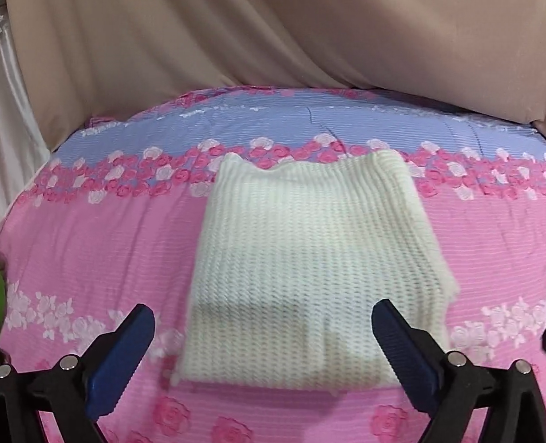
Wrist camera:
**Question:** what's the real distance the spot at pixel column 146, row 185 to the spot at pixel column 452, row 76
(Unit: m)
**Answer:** 0.618 m

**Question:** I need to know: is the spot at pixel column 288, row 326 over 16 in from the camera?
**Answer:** No

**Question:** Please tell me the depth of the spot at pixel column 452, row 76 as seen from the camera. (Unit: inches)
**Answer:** 16.4 in

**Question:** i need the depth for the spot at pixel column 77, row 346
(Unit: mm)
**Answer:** 229 mm

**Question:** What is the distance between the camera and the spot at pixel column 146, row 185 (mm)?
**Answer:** 390 mm

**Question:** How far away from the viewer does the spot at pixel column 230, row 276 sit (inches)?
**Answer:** 8.5 in

